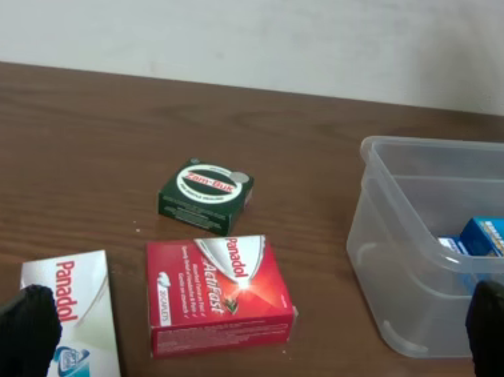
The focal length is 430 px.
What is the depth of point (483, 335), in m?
0.089
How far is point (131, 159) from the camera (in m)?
0.433
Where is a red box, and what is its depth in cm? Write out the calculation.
Pixel: (220, 307)
Opposite edges: (149, 300), (286, 289)
Span in the image = sqrt((286 - 149)^2 + (300 - 289)^2) = 137 px
Real span ≈ 8.5 cm
Depth = focal length * real span / span in the image = 430 * 8.5 / 137 = 26.7 cm
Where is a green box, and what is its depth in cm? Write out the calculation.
Pixel: (203, 197)
Opposite edges: (168, 181), (243, 208)
Span in the image = sqrt((243 - 168)^2 + (208 - 181)^2) = 80 px
Real span ≈ 6.8 cm
Depth = focal length * real span / span in the image = 430 * 6.8 / 80 = 36.5 cm
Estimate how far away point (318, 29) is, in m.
0.583
